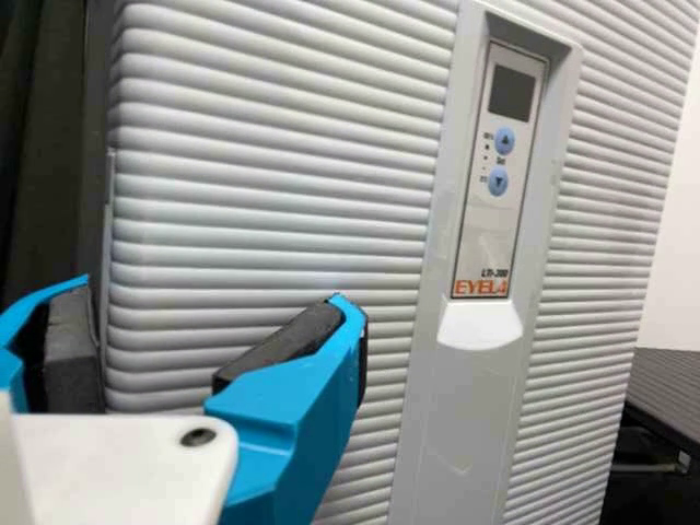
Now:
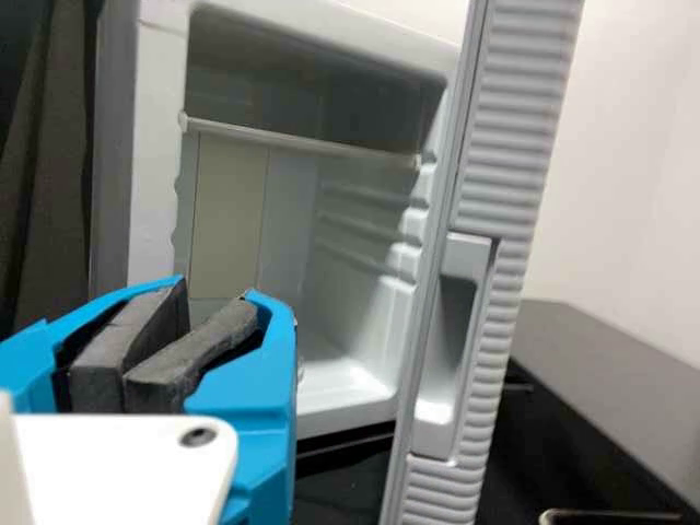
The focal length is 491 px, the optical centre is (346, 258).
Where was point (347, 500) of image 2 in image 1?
out of view
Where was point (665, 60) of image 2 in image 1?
out of view
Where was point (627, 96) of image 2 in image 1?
out of view
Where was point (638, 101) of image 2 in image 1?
out of view
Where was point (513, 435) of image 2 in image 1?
out of view
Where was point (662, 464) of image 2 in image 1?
out of view
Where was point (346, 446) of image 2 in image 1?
out of view
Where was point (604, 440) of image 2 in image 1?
out of view
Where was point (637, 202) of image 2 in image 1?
out of view
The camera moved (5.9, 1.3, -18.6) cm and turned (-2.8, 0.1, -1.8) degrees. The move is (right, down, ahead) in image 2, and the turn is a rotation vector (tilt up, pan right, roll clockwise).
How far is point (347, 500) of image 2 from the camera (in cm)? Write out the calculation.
In image 1: out of view, so can't triangulate
Depth by eye ≈ 45.5 cm
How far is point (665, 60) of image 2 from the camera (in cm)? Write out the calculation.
In image 1: out of view, so can't triangulate
Depth by eye ≈ 85.2 cm
